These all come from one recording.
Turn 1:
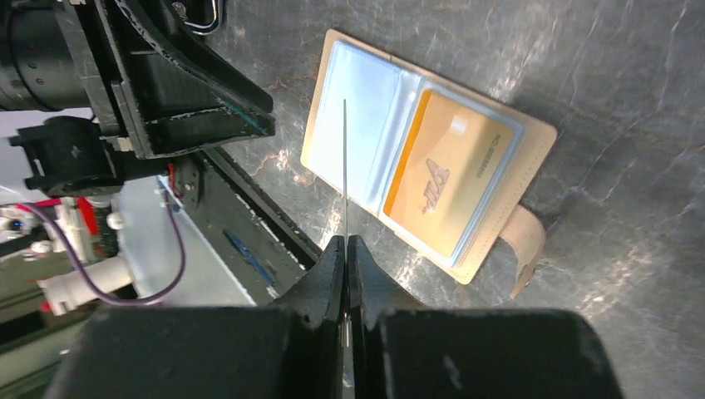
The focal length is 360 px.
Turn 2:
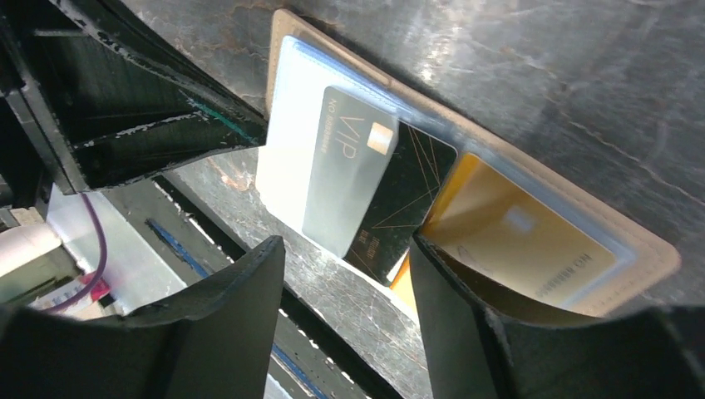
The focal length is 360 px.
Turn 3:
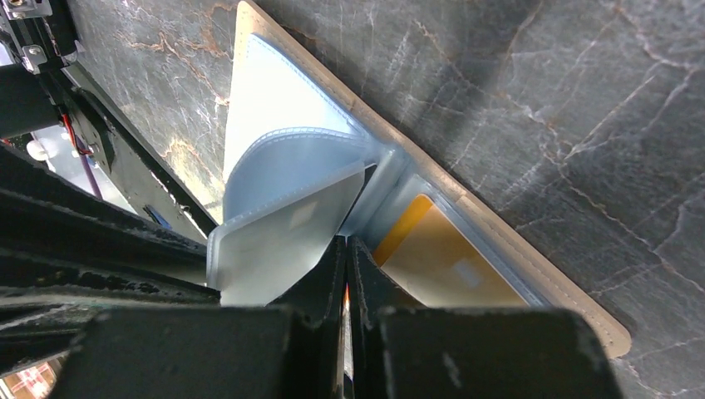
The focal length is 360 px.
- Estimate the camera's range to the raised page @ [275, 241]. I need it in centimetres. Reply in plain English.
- Measured from the camera, the raised page @ [275, 241] is 10.6 cm away.
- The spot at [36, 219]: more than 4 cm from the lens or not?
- yep
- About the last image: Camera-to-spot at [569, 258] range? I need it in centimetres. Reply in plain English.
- Along the camera's viewing axis, the spot at [569, 258] is 9.4 cm out.
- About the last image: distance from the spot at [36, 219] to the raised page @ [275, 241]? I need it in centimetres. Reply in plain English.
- The distance of the spot at [36, 219] from the raised page @ [275, 241] is about 5.5 cm.
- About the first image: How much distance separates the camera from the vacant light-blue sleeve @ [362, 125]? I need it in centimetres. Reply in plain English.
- The distance between the camera and the vacant light-blue sleeve @ [362, 125] comes out to 23.6 cm.
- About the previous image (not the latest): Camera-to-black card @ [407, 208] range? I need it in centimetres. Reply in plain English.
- The black card @ [407, 208] is at a depth of 14.3 cm.
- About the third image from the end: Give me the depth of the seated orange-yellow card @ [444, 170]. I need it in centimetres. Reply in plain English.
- The image puts the seated orange-yellow card @ [444, 170] at a depth of 20.1 cm.
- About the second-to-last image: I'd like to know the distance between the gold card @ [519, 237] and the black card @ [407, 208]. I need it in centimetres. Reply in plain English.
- From the gold card @ [519, 237] to the black card @ [407, 208] it is 4.2 cm.
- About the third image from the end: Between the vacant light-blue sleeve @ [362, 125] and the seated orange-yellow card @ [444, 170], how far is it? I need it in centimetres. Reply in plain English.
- Going straight from the seated orange-yellow card @ [444, 170] to the vacant light-blue sleeve @ [362, 125] covers 6.6 cm.
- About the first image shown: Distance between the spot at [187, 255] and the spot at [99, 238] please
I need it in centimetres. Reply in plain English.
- Between the spot at [187, 255] and the spot at [99, 238], the distance is 60.0 cm.
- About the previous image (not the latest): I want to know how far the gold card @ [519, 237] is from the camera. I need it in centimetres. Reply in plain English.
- Measured from the camera, the gold card @ [519, 237] is 12.6 cm away.
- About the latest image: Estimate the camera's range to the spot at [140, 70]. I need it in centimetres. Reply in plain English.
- The estimated depth of the spot at [140, 70] from the camera is 22.2 cm.
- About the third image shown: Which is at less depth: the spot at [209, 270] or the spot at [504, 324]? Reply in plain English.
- When the spot at [209, 270] and the spot at [504, 324] are compared by distance to the camera, the closer is the spot at [504, 324].
